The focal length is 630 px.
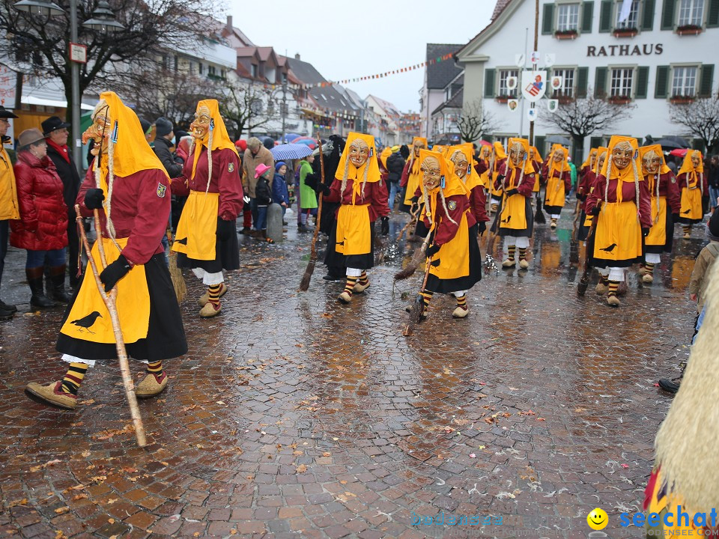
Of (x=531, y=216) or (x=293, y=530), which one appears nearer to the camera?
(x=293, y=530)

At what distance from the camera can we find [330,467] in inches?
152

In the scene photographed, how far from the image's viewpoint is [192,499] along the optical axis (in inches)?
136

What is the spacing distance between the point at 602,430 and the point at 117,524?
328 centimetres

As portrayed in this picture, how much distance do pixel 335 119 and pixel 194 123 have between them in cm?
6016

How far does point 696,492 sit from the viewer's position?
6.50 feet

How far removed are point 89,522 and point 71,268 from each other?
5175 millimetres

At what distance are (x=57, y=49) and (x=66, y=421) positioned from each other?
12.2 m

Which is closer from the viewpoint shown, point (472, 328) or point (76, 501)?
point (76, 501)

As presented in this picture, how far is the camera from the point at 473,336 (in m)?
6.88

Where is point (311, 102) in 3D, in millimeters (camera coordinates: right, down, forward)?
(-4637, -16306, 61166)

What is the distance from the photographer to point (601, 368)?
19.4ft

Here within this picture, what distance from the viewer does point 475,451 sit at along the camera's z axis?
4125mm

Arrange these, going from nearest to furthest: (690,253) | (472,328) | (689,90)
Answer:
(472,328) → (690,253) → (689,90)

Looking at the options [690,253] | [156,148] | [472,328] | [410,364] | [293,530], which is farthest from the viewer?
[690,253]

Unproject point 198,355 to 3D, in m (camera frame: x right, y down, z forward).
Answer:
(-1.51, 0.81, 5.90)

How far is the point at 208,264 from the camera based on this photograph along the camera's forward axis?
6902 millimetres

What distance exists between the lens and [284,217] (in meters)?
16.9

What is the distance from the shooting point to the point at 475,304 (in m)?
8.34

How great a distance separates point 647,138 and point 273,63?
140 ft

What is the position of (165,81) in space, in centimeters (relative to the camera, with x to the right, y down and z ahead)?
(-730, -708, 2365)

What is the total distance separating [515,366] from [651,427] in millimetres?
1466

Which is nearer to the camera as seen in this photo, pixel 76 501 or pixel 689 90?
pixel 76 501
